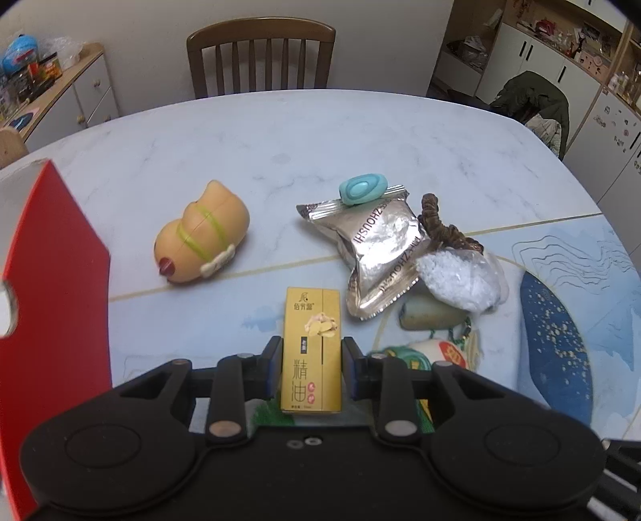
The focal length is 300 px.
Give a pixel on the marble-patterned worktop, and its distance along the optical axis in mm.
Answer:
(281, 152), 301 mm

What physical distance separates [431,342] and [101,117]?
1.014 m

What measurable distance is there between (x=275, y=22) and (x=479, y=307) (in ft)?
3.164

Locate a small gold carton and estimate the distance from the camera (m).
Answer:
(311, 353), 0.143 m

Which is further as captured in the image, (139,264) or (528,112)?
(528,112)

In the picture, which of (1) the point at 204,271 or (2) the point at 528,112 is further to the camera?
(2) the point at 528,112

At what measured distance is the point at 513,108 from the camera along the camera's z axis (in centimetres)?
114.4

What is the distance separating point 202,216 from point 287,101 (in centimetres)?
27.6

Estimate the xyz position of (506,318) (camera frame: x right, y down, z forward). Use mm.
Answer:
(168, 38, 224)

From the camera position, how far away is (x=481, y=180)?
1.056ft

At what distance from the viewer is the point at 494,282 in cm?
19.5

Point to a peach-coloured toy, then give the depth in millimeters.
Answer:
[200, 237], 186 millimeters

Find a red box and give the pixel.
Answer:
[52,301]

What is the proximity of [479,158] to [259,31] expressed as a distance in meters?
0.795

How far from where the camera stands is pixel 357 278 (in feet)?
0.664

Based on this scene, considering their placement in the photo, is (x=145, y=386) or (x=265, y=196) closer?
(x=145, y=386)

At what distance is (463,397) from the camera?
0.070m

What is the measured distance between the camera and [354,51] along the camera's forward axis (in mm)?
876

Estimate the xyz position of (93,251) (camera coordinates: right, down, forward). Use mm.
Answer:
(-174, -19, 187)

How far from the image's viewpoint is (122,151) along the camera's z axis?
0.292 meters

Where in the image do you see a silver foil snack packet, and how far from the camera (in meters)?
[381, 249], 0.202 meters

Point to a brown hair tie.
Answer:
[437, 225]

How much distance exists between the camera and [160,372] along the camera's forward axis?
83mm
